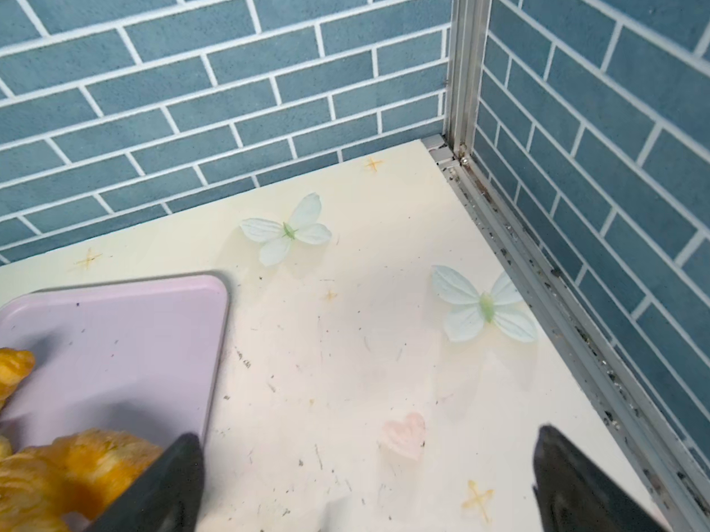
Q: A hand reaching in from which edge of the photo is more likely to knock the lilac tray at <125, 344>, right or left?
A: left
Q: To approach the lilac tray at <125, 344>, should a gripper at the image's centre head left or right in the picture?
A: left
